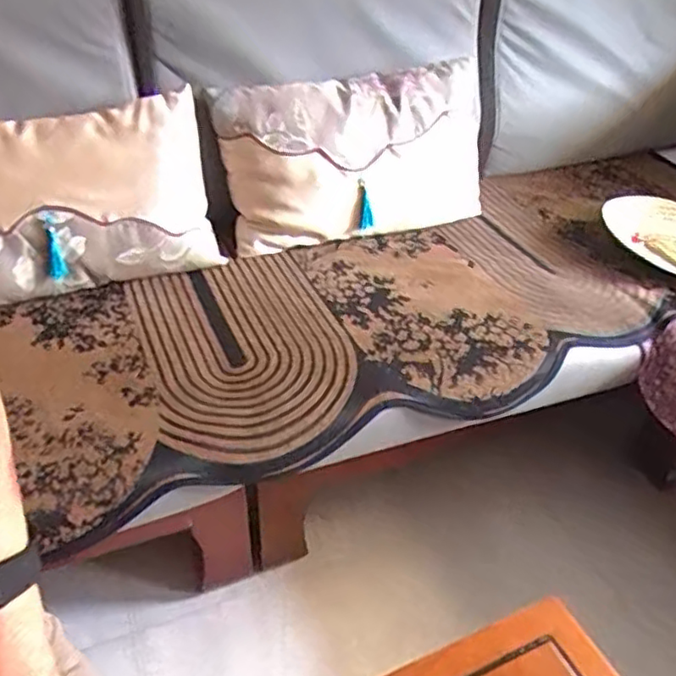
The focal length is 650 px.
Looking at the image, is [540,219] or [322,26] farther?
[540,219]

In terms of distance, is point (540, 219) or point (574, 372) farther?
point (540, 219)

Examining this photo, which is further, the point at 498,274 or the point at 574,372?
the point at 498,274

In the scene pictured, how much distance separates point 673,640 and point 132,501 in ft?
3.038

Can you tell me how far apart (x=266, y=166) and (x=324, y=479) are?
56.6cm

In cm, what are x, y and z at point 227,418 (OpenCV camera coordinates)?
(-15.1, 11.0, 88.5)

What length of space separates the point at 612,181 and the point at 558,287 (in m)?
0.499

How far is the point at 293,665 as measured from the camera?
1.048 metres

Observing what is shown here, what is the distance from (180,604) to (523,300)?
78.6 cm

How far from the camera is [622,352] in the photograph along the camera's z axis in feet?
3.462

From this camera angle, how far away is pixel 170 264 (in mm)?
1121

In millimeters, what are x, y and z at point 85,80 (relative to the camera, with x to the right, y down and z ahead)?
(-413, -423, 1064)

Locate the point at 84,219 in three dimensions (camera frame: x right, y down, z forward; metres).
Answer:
(-0.407, -0.189, 1.040)

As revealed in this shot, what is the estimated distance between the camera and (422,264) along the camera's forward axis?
1194 millimetres

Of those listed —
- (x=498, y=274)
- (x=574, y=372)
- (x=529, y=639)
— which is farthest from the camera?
(x=498, y=274)

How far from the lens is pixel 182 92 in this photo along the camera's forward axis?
1084 mm

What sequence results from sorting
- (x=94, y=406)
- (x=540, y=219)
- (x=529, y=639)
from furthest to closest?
(x=540, y=219), (x=94, y=406), (x=529, y=639)

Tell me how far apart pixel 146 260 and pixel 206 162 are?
209 mm

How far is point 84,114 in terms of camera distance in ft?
3.438

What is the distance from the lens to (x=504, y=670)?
1.493 feet

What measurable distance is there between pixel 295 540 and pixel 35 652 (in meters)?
0.794

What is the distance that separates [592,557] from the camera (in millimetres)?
1188

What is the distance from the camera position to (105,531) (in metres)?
0.814
